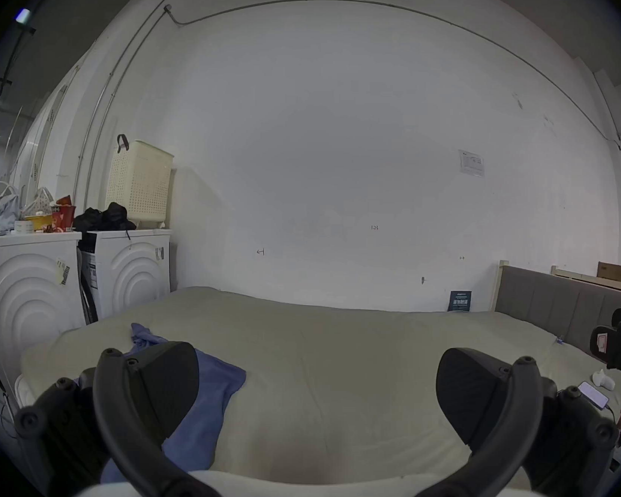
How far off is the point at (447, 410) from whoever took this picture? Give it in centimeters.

6.0

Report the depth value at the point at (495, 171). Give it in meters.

1.055

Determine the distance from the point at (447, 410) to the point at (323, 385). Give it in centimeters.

51.6

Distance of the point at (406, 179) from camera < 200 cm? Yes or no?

yes

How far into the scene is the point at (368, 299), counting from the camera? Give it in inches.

46.7

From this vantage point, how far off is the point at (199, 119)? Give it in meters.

1.217

